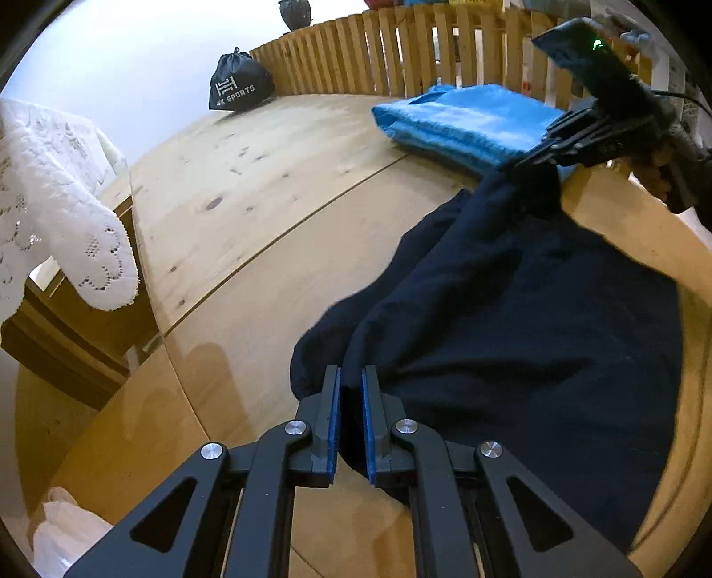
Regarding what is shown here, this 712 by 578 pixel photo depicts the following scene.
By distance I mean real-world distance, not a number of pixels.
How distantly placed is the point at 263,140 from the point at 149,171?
0.456 meters

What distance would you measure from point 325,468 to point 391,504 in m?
0.088

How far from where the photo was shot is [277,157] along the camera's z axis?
0.382m

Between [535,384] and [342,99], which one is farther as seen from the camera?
[342,99]

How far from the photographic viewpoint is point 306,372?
0.492ft

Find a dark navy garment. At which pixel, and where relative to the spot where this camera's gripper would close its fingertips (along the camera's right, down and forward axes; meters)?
(525,320), offset (0.113, -0.021, 0.023)

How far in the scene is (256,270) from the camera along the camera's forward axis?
0.232 m

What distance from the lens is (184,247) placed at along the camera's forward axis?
0.282 meters

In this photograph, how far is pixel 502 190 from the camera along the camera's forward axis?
7.85 inches

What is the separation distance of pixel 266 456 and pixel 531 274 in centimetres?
20.3

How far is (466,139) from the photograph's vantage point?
0.240 m

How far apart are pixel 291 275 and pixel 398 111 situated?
0.837 feet

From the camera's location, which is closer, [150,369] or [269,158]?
[150,369]

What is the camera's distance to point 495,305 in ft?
0.544

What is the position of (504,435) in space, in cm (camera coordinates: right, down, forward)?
(8.1, 7.2, 11.7)

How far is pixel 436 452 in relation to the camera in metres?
0.062

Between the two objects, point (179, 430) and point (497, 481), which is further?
point (179, 430)

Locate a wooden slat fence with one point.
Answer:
(401, 54)

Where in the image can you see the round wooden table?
[276,187]

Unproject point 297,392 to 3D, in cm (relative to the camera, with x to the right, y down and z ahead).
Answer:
(-3.2, 5.3, 14.9)
